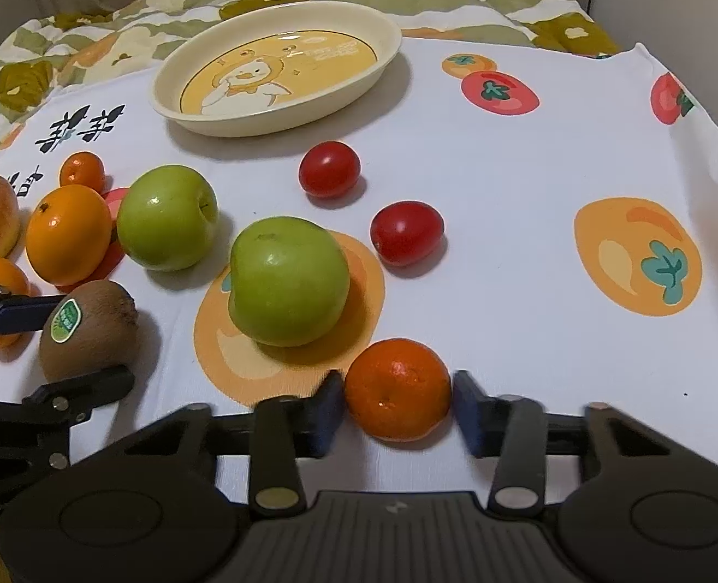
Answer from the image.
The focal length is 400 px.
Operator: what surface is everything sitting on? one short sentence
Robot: A white cloth printed with orange and red fruit designs.
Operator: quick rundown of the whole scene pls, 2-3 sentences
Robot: A black gripper at the bottom is around an orange citrus fruit, with two green apples and two small red tomatoes beyond it. More orange fruit and a kiwi are on the left, next to another set of black jaws. A cream plate with a yellow cartoon center sits at the back, and it has no food on it.
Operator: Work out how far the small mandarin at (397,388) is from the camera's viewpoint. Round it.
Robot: approx. 0.13 m
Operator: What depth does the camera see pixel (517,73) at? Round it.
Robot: approx. 0.28 m
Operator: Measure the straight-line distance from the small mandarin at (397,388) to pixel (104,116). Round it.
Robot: approx. 0.36 m
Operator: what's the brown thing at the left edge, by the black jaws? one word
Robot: Kiwi
